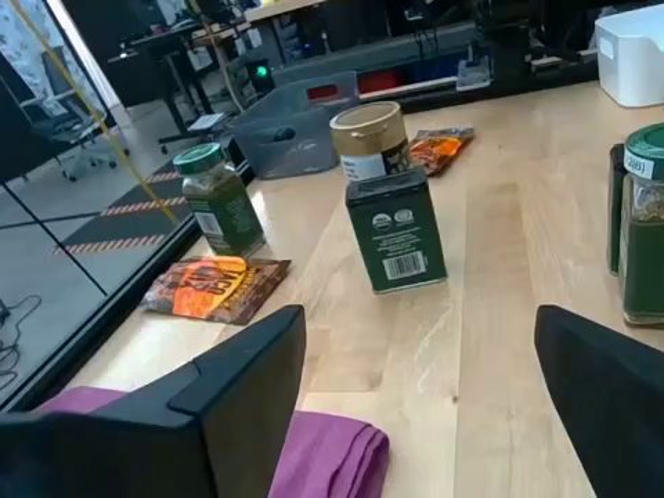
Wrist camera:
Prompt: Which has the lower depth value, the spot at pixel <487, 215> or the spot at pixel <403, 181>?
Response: The spot at pixel <403, 181>

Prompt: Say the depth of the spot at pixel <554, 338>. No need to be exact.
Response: 0.09 meters

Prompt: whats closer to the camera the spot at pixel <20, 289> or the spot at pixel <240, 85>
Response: The spot at pixel <20, 289>

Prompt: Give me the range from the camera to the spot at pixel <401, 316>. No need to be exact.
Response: 0.32 meters

